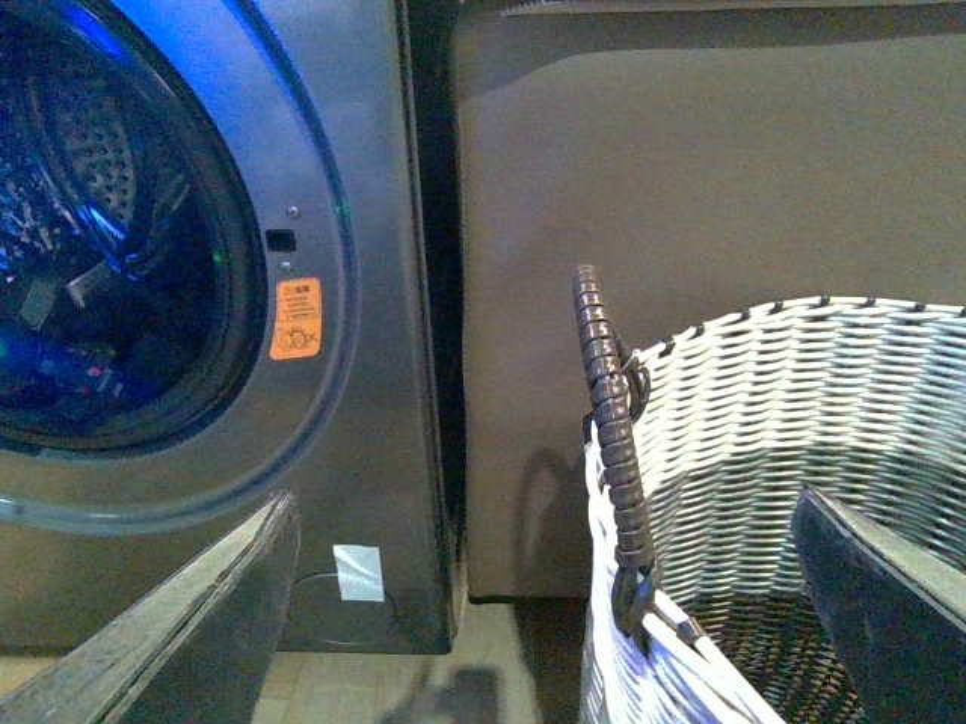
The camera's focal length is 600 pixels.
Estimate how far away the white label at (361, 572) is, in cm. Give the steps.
Real size ≈ 4.0 cm
Endpoints: (338, 575), (381, 570)
Apparent size = sqrt((381 - 338)^2 + (575 - 570)^2) = 43 px
Depth = focal length * real size / apparent size = 600 * 4.0 / 43 = 55.8 cm
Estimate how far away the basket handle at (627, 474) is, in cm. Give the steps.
Real size ≈ 9.9 cm
Endpoints: (608, 314), (644, 607)
Apparent size = sqrt((644 - 608)^2 + (607 - 314)^2) = 295 px
Depth = focal length * real size / apparent size = 600 * 9.9 / 295 = 20.1 cm
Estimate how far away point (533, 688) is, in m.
0.576
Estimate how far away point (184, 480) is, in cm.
49.6
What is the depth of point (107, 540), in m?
0.528
